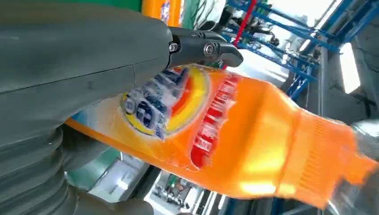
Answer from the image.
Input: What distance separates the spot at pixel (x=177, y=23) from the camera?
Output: 600 millimetres
